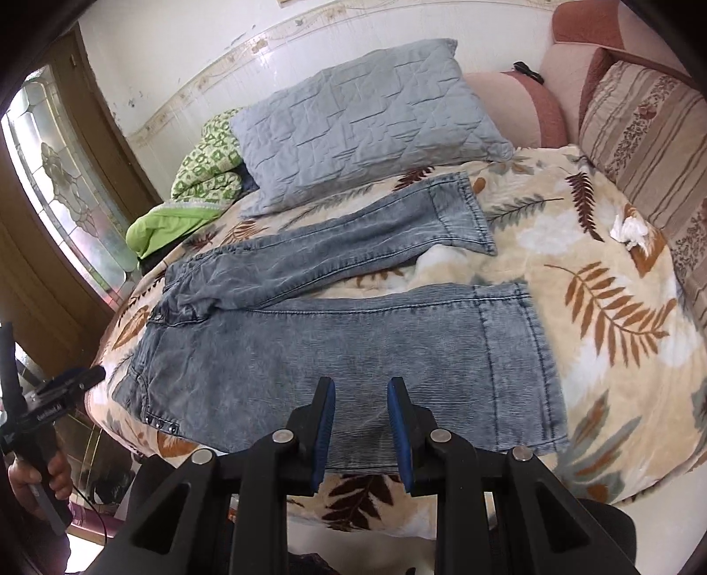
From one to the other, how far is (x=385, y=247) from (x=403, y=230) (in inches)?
2.79

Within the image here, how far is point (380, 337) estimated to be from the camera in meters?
0.259

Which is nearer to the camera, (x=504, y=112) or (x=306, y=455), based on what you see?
(x=306, y=455)

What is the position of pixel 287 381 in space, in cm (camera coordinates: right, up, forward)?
(-7.1, -7.0, 26.1)

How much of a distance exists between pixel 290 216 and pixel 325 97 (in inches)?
12.32

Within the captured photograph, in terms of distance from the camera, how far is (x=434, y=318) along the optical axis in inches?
9.77

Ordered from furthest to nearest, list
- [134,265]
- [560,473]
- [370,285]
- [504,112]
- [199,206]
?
[134,265]
[199,206]
[504,112]
[370,285]
[560,473]

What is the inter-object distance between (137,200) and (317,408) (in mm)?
1452

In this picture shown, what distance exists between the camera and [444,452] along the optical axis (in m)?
0.068

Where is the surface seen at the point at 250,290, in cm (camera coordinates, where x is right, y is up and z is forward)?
(-14.6, 2.9, 34.7)

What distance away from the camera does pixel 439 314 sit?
0.249 m

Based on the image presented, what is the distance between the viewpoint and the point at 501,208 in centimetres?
36.5

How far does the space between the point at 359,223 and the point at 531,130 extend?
55.2cm

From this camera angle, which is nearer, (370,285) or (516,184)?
(370,285)

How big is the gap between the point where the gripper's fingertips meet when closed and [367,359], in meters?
0.119

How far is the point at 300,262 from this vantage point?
403mm

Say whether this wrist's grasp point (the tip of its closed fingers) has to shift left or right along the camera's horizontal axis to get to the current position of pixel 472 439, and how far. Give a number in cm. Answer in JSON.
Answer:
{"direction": "right", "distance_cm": 8.3}

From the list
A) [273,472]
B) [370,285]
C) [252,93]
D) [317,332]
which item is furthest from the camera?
[252,93]

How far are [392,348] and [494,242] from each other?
193mm

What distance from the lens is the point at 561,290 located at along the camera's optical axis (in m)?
0.237

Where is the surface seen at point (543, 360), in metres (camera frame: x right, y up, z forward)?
(0.159, -0.042, 0.191)

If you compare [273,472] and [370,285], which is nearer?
[273,472]

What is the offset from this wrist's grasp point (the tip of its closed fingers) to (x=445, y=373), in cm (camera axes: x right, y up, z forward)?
(7.3, -1.6, 8.8)

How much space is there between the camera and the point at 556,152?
43.4cm

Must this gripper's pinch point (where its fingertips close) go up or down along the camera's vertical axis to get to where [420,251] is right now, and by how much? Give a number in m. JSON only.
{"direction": "up", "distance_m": 0.110}

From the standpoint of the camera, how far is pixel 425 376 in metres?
0.220

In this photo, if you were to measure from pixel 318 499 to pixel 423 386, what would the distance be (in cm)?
13.7
